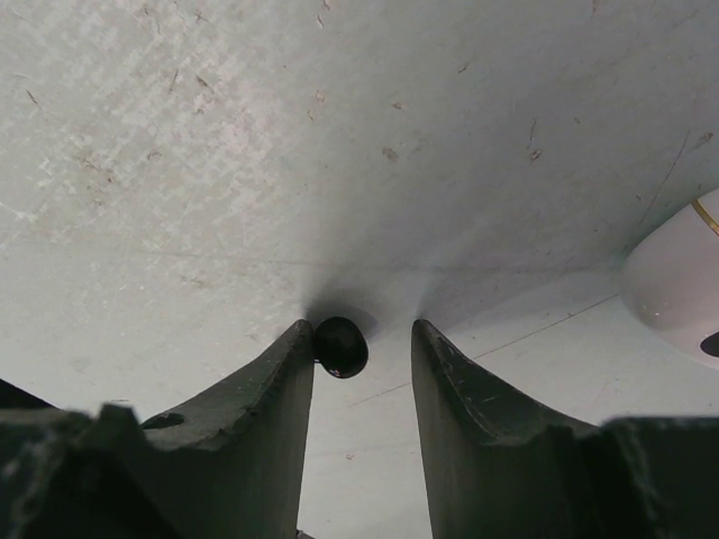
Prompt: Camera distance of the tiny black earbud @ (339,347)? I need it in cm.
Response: 14.4

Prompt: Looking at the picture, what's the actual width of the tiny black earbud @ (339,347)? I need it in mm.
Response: 19

